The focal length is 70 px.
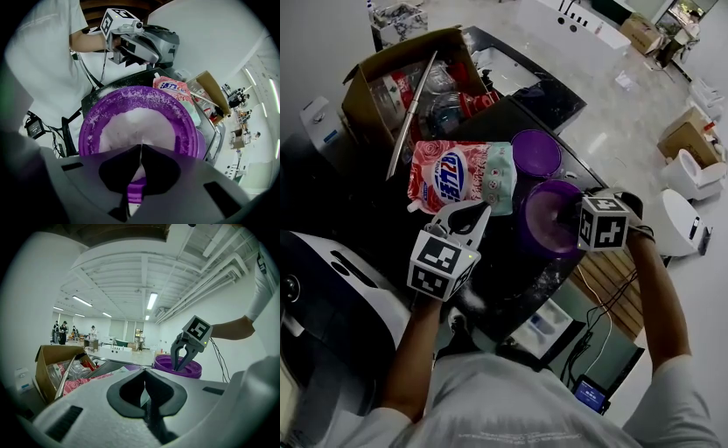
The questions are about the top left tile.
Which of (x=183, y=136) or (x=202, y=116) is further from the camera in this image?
(x=202, y=116)

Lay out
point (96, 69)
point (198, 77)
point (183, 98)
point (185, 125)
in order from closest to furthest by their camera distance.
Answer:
point (185, 125) → point (183, 98) → point (96, 69) → point (198, 77)

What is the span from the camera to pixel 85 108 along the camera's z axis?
24.0cm

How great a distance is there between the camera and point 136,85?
1.037 ft

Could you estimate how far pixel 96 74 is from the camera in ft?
1.287

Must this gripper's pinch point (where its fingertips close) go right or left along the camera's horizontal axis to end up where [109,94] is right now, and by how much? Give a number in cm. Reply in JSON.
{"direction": "left", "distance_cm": 4.1}

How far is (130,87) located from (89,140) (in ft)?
0.335

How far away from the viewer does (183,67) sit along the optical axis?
2.768ft

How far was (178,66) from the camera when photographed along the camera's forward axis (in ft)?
2.910

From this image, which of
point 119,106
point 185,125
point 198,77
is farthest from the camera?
point 198,77

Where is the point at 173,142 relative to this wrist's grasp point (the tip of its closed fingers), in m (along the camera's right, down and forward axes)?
(0.073, 0.009, 0.015)

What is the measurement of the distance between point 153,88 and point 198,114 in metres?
0.361

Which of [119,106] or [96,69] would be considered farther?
[96,69]

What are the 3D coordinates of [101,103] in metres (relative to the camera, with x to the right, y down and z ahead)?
(-0.059, -0.012, 0.088)

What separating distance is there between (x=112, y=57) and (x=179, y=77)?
31.34 inches

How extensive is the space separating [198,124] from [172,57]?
105.5 cm

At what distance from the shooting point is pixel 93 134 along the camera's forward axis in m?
0.090

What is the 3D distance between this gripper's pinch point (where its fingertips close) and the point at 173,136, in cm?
7.3

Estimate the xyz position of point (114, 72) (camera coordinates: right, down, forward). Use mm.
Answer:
(-185, -275, 397)

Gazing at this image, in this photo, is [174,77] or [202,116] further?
[174,77]

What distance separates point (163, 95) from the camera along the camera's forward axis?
0.106m

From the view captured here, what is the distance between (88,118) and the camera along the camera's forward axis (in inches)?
3.00

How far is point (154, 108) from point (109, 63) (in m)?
0.425

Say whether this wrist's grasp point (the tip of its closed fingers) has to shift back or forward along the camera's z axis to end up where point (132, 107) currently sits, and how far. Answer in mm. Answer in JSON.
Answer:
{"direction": "forward", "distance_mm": 33}

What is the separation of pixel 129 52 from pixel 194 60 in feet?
3.923

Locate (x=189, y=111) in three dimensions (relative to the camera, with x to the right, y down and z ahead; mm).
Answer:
(165, -4, 200)

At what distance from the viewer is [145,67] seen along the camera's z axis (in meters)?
0.581
